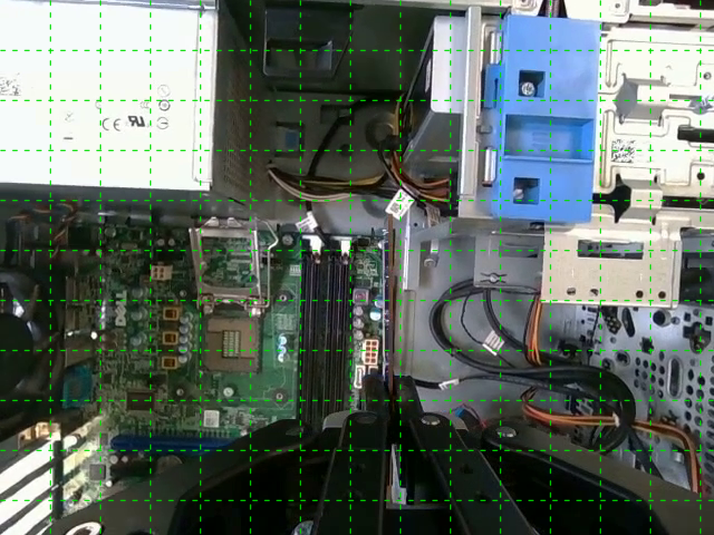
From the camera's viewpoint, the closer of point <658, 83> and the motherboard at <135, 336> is point <658, 83>.
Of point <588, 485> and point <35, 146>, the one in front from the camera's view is point <588, 485>.
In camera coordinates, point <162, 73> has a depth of 18 cm.
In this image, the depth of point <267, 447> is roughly 10 cm.
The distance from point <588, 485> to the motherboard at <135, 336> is 32 cm.
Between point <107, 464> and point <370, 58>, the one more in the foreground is point <370, 58>.
